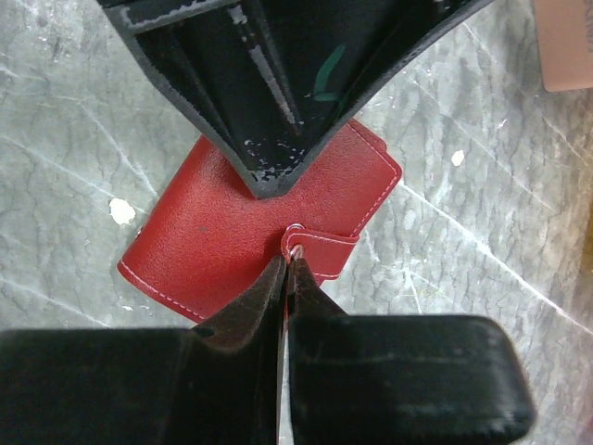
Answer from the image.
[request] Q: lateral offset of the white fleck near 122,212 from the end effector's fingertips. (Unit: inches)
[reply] Left 2.8 inches.
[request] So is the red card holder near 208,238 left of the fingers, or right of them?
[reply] Left.
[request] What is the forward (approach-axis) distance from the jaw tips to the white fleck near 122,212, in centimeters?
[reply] About 1.5 centimeters.
